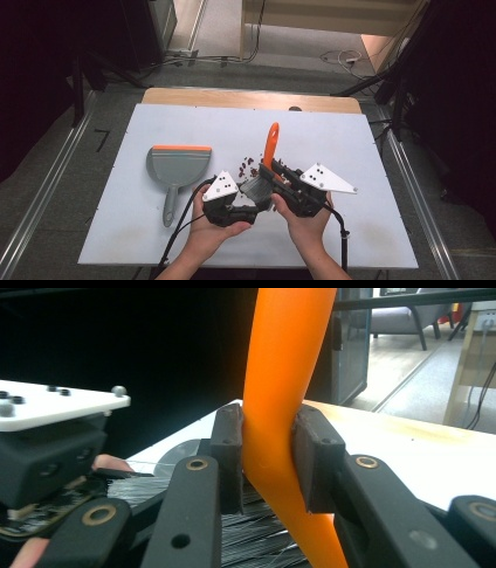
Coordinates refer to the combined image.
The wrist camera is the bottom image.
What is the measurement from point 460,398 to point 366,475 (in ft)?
5.32

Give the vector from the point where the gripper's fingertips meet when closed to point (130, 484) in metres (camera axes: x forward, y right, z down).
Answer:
(0.046, -0.082, 0.029)

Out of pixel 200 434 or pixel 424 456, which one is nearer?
pixel 424 456

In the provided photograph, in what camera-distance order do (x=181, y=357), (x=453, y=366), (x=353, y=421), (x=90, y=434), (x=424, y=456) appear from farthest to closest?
(x=453, y=366)
(x=181, y=357)
(x=353, y=421)
(x=424, y=456)
(x=90, y=434)

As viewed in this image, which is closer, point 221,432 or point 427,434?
point 221,432

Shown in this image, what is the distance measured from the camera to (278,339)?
7.8 centimetres

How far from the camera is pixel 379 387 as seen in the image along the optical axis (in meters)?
2.14

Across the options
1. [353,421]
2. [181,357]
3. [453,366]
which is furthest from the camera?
[453,366]

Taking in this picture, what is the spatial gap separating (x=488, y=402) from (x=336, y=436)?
1.82 meters

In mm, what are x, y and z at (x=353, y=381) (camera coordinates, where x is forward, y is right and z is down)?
(1801, 754, -327)

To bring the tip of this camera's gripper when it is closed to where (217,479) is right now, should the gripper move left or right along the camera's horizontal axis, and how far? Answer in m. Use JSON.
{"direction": "left", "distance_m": 0.017}

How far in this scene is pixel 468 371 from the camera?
1.21m

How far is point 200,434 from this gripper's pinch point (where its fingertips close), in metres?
0.42

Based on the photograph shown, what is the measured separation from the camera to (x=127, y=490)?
15.5 cm

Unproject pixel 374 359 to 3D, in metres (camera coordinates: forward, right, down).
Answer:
(2.788, 1.402, -0.752)

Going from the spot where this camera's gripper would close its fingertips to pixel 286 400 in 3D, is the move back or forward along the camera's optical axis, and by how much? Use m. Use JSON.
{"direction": "back", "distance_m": 0.025}

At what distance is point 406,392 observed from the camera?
6.584 feet

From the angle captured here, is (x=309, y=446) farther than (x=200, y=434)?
No

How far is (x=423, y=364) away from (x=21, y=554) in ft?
9.97

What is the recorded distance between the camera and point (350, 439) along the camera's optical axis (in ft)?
1.39

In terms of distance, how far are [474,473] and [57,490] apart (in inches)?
17.09

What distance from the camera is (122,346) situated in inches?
35.32

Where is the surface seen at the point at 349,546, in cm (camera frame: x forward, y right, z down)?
(6.8, 2.7, 3.2)

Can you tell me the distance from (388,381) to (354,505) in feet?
8.19

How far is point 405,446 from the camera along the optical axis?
0.39 meters

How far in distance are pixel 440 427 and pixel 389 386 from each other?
191.7 cm

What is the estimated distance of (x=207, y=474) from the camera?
67 millimetres
